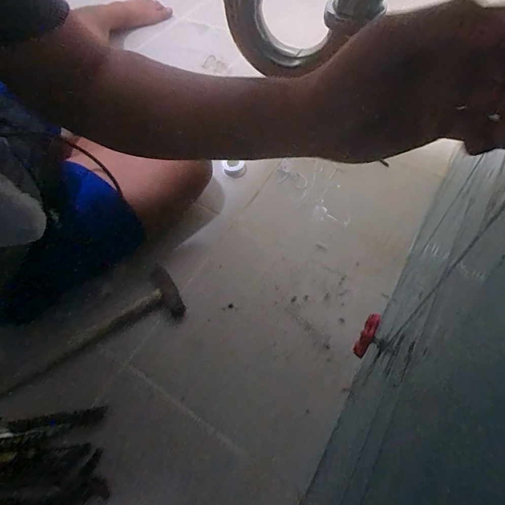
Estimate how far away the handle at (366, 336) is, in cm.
39.0
